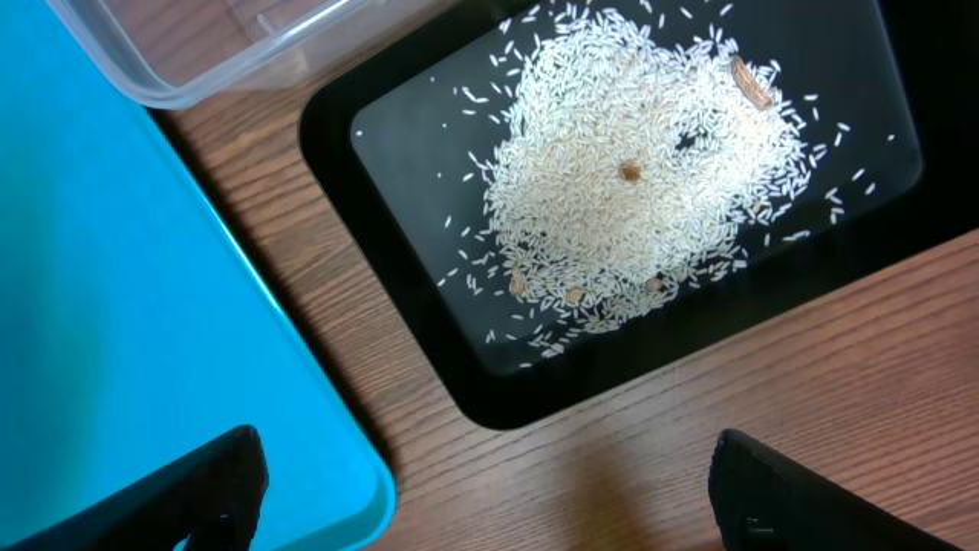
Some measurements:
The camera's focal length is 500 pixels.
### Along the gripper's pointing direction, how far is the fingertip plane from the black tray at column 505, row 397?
15.9 cm

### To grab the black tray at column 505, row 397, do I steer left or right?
right

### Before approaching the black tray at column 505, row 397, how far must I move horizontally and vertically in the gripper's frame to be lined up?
right: 1.1 cm; down: 11.2 cm

